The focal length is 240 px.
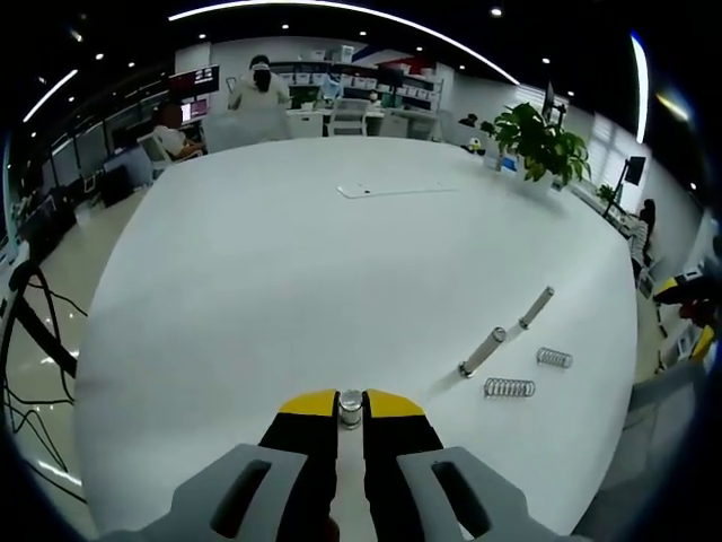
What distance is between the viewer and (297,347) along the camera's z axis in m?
0.192

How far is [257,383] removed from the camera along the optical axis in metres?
0.164

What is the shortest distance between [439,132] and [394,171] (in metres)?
1.431

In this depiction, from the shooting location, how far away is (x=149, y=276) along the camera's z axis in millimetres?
229

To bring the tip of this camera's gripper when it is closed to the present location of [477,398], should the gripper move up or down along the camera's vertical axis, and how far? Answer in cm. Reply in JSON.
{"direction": "down", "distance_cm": 3.9}

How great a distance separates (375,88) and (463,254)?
5.767 meters

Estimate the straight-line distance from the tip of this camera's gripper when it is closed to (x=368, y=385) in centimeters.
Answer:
6.2

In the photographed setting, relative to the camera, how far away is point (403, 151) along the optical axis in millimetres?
755

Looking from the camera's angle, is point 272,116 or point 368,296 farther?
point 272,116

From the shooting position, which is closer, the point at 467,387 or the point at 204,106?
the point at 467,387

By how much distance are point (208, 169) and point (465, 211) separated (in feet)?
2.207

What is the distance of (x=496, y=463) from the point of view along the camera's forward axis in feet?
0.399

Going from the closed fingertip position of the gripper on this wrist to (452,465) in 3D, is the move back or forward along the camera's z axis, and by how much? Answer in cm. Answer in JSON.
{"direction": "back", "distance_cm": 6.6}

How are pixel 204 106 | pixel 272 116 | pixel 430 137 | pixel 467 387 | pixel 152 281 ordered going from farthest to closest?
pixel 204 106, pixel 430 137, pixel 272 116, pixel 152 281, pixel 467 387

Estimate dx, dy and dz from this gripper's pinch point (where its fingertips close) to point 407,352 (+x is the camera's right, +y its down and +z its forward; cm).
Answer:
(4.2, 0.2, 8.1)

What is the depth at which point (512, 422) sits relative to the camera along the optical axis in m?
0.146

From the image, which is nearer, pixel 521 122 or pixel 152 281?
pixel 152 281

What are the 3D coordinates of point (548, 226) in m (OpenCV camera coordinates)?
(0.515, -0.149, 0.468)

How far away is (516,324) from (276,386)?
254 millimetres

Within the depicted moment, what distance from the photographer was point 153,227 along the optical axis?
312 mm

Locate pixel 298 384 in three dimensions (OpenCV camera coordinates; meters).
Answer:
(-0.044, 0.078, 0.168)

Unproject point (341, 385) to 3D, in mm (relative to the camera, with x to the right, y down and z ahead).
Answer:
(-11, 79, 172)

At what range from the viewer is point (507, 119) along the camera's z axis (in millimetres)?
527

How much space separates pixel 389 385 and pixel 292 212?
0.290 metres

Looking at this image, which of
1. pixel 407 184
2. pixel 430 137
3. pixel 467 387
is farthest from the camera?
pixel 430 137

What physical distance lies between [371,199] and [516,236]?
29.1 centimetres

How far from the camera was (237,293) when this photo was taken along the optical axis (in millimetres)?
228
